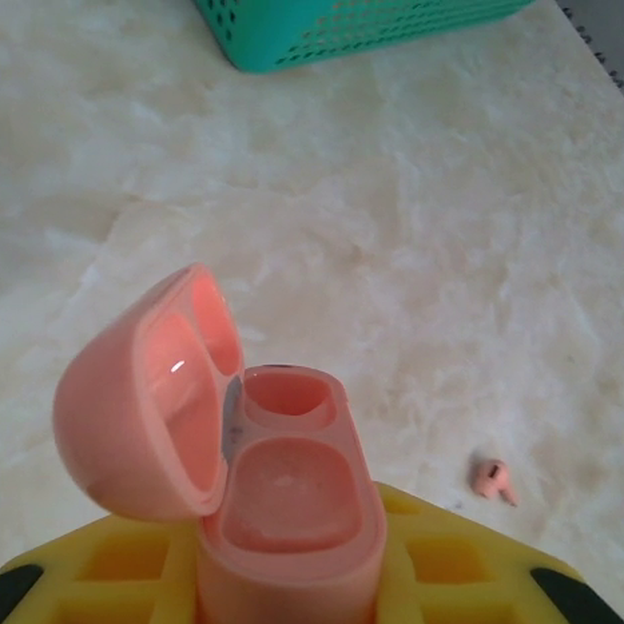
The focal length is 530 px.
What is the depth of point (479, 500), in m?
0.30
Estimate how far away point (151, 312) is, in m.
0.06
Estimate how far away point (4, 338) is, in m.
0.22
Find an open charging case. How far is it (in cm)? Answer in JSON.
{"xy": [291, 523], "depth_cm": 6.2}
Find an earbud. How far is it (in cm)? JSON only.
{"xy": [493, 479], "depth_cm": 29.3}
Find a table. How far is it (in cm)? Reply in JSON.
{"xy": [464, 222], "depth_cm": 35.6}
